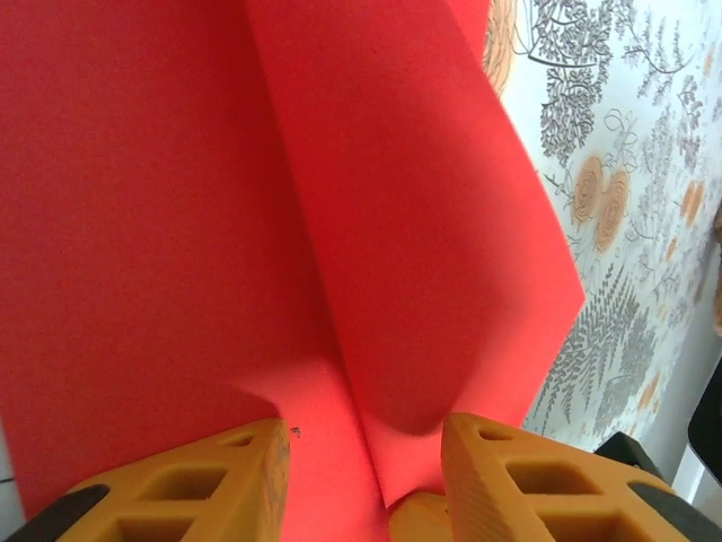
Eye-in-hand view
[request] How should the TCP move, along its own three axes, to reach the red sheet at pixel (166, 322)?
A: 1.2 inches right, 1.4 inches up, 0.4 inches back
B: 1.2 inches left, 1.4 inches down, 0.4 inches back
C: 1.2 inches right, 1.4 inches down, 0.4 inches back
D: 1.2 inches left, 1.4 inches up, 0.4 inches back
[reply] D
